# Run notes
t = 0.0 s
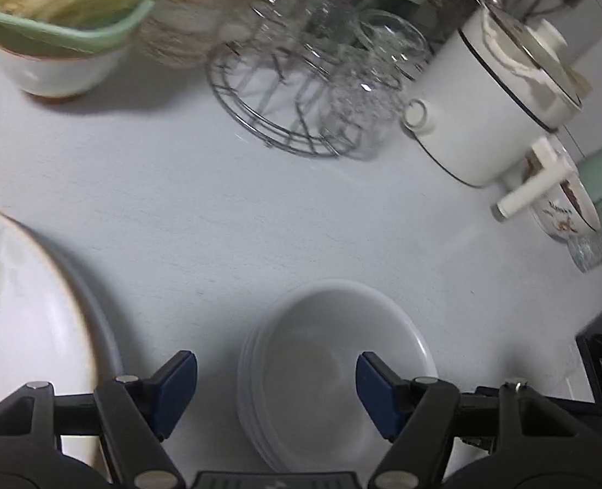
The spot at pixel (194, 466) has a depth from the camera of 190 mm.
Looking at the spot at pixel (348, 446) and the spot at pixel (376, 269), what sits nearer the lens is the spot at pixel (348, 446).
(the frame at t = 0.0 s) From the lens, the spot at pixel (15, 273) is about 158 mm away.
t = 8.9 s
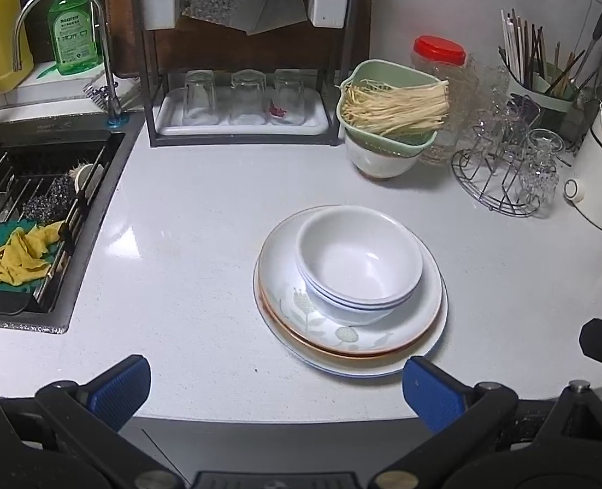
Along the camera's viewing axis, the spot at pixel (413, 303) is 390 mm out.
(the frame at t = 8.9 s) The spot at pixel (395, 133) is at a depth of 521 mm.
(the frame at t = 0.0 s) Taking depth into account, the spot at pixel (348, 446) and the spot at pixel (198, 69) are 336 mm apart.
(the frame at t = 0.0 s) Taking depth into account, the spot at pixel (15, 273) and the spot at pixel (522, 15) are 890 mm apart.
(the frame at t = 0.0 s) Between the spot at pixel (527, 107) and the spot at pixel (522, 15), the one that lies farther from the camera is the spot at pixel (522, 15).
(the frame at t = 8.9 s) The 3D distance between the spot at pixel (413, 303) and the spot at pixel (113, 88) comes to 567 mm.
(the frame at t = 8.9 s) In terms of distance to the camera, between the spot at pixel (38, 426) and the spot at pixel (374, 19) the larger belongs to the spot at pixel (374, 19).
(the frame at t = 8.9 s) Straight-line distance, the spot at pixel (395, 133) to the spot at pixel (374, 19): 267 mm.
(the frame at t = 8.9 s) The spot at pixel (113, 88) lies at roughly 596 mm from the camera.
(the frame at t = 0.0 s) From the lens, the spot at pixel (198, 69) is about 351 mm away.
